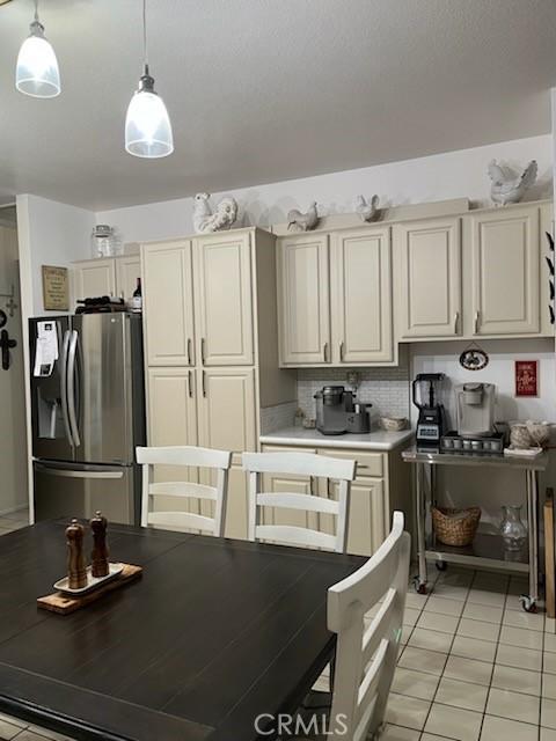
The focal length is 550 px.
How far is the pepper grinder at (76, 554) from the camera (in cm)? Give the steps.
Edges: (74, 519), (78, 590)
True span ≈ 18.8 cm
Span in pixels = √((78 − 74)² + (590 − 519)²) = 71 px
Depth = focal length × true span ÷ span in pixels = 550 × 18.8 ÷ 71 = 145.6 cm
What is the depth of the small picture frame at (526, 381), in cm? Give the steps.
Edges: (526, 360), (526, 398)
True span ≈ 23.0 cm
Span in pixels = 398 − 360 = 38 px
Depth = focal length × true span ÷ span in pixels = 550 × 23.0 ÷ 38 = 332.9 cm
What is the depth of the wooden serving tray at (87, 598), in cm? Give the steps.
Edges: (43, 610), (138, 565)
True span ≈ 27.4 cm
Span in pixels = √((138 − 43)² + (610 − 565)²) = 105 px
Depth = focal length × true span ÷ span in pixels = 550 × 27.4 ÷ 105 = 143.5 cm
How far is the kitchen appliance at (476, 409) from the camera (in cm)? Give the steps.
Edges: (475, 382), (475, 436)
True span ≈ 31.4 cm
Span in pixels = 436 − 382 = 54 px
Depth = focal length × true span ÷ span in pixels = 550 × 31.4 ÷ 54 = 319.8 cm
